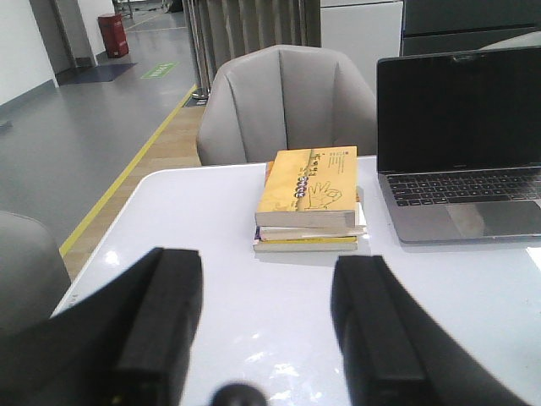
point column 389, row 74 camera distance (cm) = 71.3
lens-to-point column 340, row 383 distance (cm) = 42.6
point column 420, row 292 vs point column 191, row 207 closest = point column 420, row 292
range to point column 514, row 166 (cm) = 74.9
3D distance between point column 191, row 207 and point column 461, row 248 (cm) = 44.6
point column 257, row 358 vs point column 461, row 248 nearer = point column 257, row 358
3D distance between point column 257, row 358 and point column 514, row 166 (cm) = 58.0
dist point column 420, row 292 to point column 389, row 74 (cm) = 37.5
